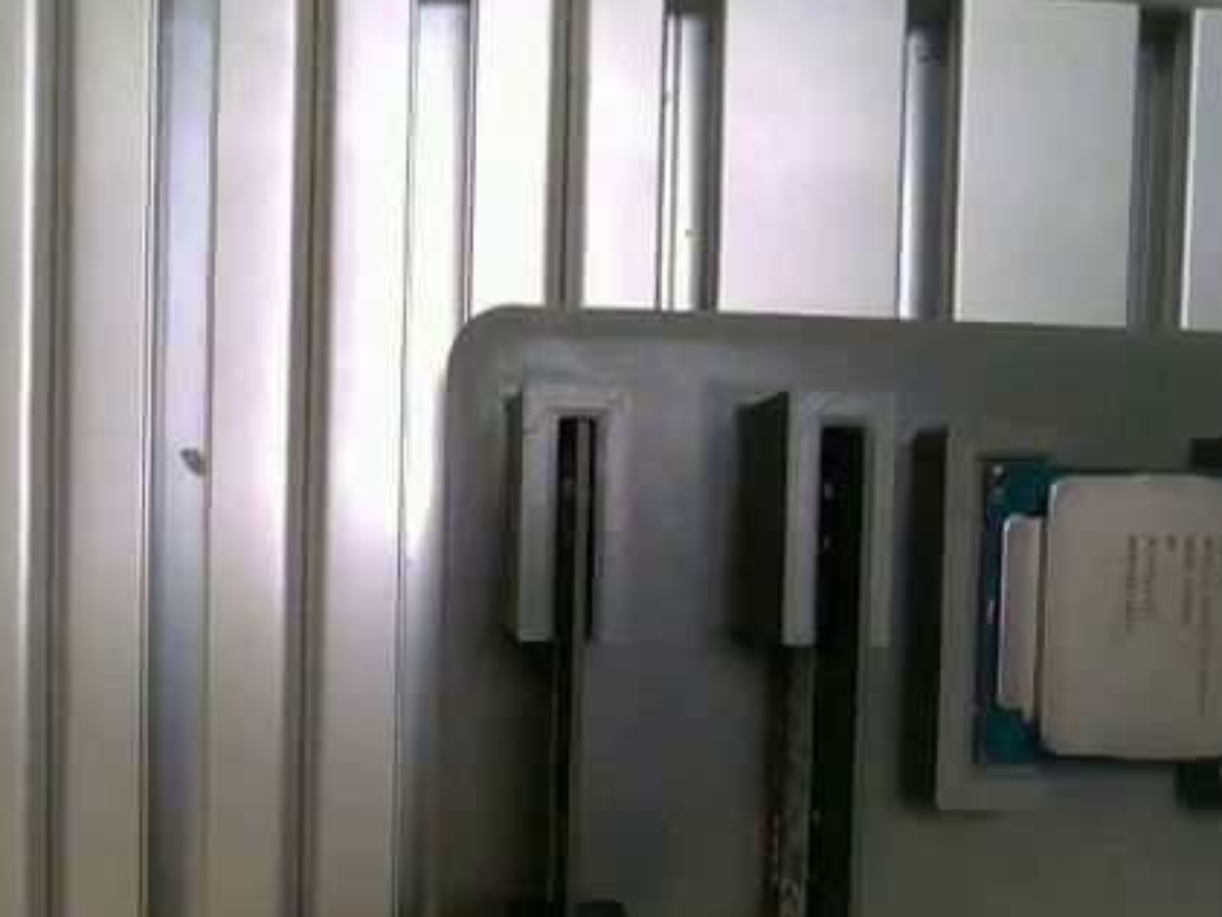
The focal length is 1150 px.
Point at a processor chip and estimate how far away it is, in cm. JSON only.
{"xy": [1145, 590], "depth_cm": 16.8}
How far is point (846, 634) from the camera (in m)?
0.154
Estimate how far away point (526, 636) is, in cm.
15.2
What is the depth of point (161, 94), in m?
0.182
